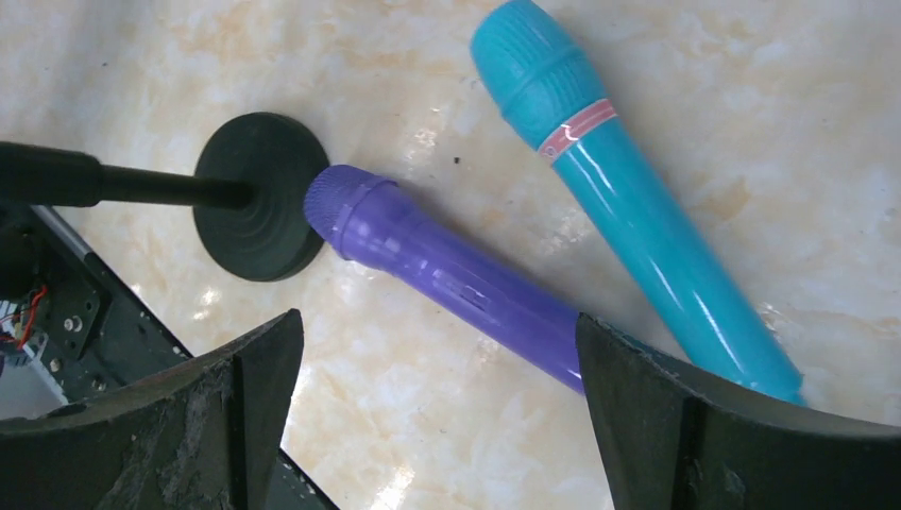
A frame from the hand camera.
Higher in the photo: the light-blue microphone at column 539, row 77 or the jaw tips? the light-blue microphone at column 539, row 77
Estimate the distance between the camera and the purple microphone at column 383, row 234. 0.225 metres
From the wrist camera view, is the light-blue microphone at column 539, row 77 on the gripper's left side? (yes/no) no
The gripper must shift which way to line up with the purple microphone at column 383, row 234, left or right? left
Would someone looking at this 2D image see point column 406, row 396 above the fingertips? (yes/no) no
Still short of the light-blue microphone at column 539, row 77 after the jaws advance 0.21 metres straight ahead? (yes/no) no
